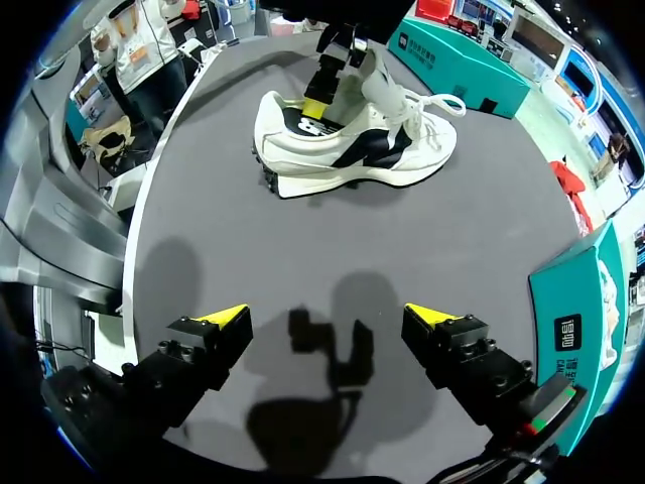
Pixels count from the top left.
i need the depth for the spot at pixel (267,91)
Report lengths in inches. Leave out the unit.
15

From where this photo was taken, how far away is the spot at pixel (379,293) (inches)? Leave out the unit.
9

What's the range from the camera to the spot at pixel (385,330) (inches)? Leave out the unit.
8

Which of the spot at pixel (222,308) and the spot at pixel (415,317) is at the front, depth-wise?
spot at pixel (415,317)

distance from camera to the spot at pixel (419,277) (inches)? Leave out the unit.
9

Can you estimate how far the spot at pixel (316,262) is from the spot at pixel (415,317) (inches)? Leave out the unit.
6

